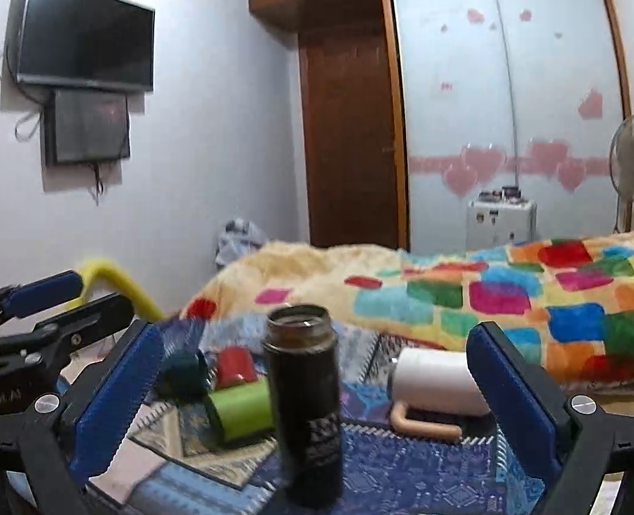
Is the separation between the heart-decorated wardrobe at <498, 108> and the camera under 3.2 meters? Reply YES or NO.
YES
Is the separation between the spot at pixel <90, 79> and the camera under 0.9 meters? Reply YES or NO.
NO
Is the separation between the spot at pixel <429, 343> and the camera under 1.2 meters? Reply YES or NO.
YES
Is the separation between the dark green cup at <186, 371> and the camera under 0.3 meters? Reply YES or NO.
NO
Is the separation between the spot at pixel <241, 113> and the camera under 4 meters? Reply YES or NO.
YES
